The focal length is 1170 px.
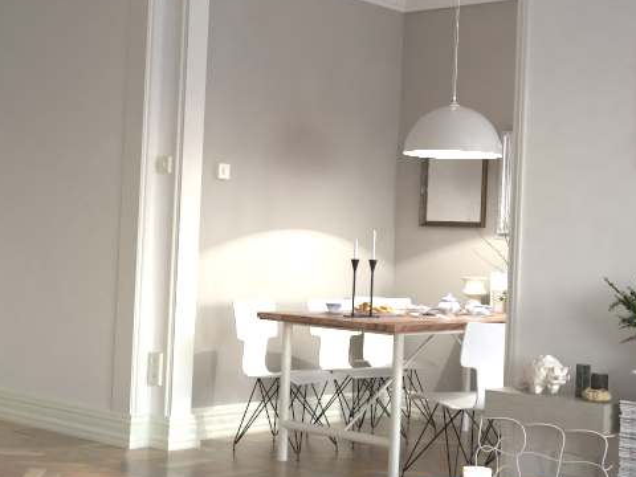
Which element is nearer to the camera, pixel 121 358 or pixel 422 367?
pixel 121 358

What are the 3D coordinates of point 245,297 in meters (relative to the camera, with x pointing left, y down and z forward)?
(0.42, 0.34, 6.75)

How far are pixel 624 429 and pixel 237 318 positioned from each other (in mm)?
2494

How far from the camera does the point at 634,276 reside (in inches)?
178

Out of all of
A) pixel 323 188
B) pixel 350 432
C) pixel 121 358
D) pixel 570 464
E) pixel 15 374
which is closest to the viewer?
pixel 570 464

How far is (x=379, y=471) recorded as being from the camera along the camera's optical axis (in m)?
5.83

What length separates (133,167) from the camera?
6150 mm

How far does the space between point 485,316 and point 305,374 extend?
109cm

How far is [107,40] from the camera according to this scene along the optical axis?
20.8 ft

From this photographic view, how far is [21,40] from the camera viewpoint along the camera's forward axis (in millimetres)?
6831

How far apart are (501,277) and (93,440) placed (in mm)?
2635

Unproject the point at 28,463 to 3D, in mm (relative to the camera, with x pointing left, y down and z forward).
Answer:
(1378, 1069, 5541)

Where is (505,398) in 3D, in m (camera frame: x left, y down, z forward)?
(-0.71, 0.60, 4.50)

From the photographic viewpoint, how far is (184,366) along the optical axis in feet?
20.3

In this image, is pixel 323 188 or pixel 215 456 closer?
pixel 215 456

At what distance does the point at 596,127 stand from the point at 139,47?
2.59m

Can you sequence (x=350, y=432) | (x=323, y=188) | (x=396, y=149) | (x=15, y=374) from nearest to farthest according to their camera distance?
(x=350, y=432)
(x=15, y=374)
(x=323, y=188)
(x=396, y=149)

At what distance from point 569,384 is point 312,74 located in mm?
3100

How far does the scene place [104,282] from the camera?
6285 millimetres

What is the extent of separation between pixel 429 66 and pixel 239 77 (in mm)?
1599

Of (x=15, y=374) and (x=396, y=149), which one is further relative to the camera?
(x=396, y=149)

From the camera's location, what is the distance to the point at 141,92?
6.13 metres

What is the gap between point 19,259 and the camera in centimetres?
678
